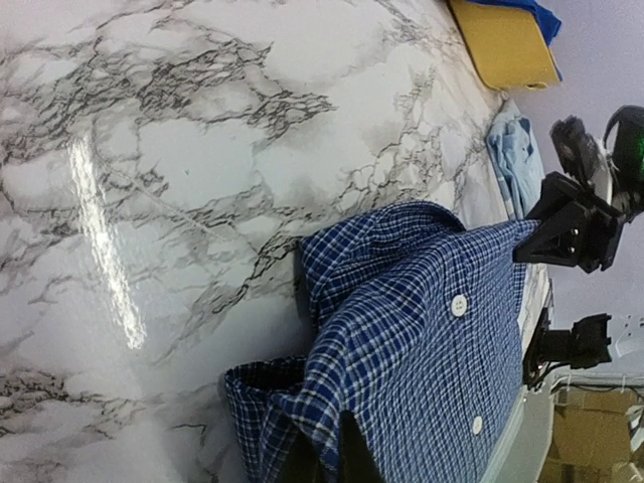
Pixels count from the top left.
[request] Tell me: the spot at pixel [247, 461] or the spot at pixel [552, 207], which is nearer the camera?
[reply] The spot at pixel [247, 461].
[request] Tell me: the spot at pixel [172, 62] or the spot at pixel [99, 210], which is nearer the camera?
[reply] The spot at pixel [99, 210].
[request] Tell me: the spot at pixel [55, 115] or the spot at pixel [186, 150], which is nearer the camera?
[reply] The spot at pixel [55, 115].
[request] how far between the spot at pixel [99, 210] and the spot at pixel [74, 19]
Give it in m. Roughly is fine.
[reply] 0.09 metres.
[request] The spot at pixel [552, 207] to the spot at pixel [55, 115], how far? Give it in m. Roughly is fine.
[reply] 0.36 metres.
[request] In this picture, how far from the camera is the spot at pixel [74, 19]? Give it in m. Roughly is fine.
[reply] 0.10 metres.
